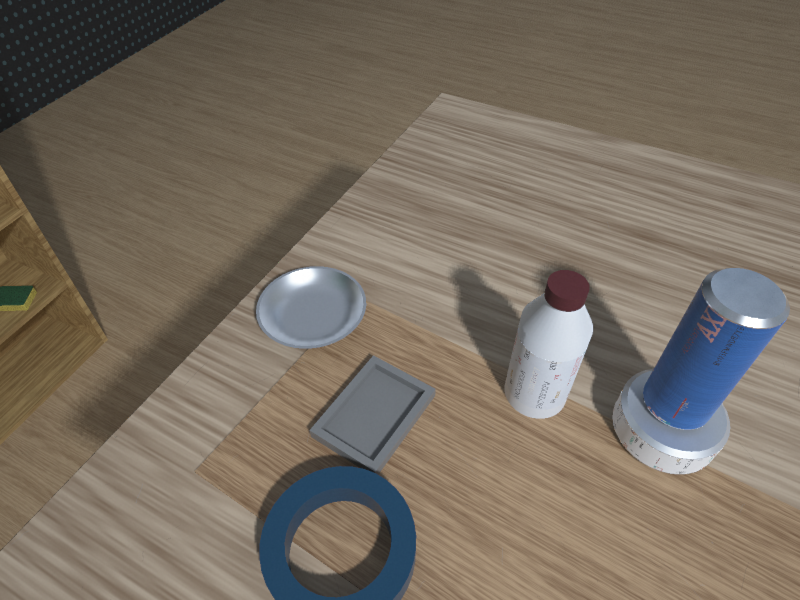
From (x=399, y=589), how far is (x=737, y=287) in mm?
300

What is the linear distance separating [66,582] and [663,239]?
0.656 metres

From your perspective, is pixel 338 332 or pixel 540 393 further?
pixel 338 332

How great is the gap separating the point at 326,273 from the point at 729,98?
2.683 m

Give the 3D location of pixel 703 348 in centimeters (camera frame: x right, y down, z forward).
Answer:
(20.5, 3.3, 38.6)

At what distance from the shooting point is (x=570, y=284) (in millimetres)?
415

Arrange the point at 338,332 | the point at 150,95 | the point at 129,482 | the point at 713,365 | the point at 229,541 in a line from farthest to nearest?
the point at 150,95
the point at 338,332
the point at 129,482
the point at 229,541
the point at 713,365

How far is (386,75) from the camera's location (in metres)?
2.749

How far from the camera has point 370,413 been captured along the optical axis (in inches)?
19.73

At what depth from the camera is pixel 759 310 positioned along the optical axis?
0.360 metres

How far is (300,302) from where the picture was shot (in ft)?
1.928

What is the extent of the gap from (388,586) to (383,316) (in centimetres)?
26.2

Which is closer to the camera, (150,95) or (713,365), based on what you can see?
(713,365)

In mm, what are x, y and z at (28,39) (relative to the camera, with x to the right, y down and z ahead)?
(-1561, -1095, 2408)

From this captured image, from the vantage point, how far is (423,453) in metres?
0.479

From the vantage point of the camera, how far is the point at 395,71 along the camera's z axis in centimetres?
277.5

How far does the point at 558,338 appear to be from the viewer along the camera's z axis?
42.5cm

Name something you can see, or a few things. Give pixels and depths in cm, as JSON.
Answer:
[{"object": "bottle", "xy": [549, 346], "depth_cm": 42.9}, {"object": "can", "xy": [714, 346], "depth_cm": 37.9}]
